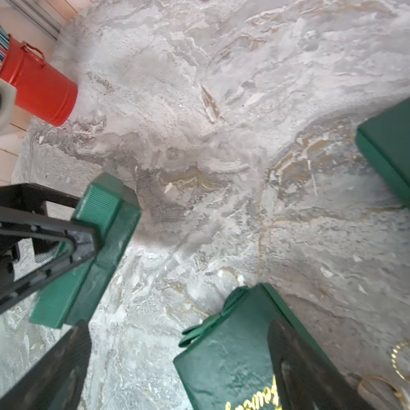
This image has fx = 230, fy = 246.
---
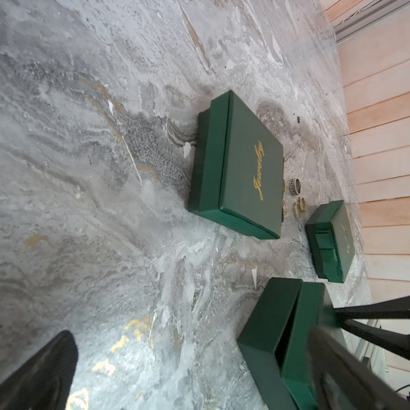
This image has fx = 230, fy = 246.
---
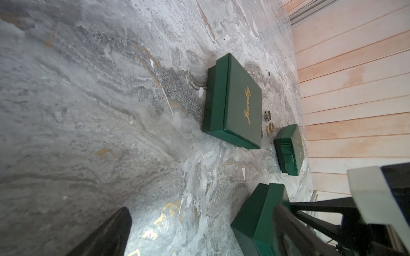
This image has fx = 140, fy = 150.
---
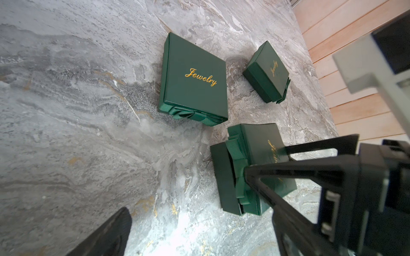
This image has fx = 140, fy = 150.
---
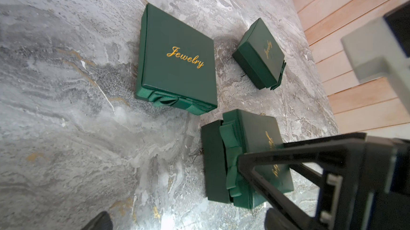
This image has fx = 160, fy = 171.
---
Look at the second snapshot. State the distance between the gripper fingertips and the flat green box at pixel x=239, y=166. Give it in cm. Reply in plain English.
It measures 10.7 cm.
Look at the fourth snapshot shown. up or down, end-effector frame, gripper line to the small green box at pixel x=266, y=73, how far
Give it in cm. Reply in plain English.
Move 5.8 cm up.
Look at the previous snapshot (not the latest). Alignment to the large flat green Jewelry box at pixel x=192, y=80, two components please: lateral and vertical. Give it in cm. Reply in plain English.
Correction is 0.9 cm left and 6.3 cm up.
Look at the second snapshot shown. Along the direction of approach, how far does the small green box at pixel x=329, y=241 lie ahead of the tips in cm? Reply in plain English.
About 18.5 cm along the axis.
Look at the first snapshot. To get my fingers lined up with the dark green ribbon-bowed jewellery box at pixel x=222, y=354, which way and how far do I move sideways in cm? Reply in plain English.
Close to 2.4 cm right.
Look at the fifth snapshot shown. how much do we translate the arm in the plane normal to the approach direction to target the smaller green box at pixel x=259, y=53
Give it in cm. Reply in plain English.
Move 11.3 cm right and 7.3 cm up to align with the smaller green box at pixel x=259, y=53.
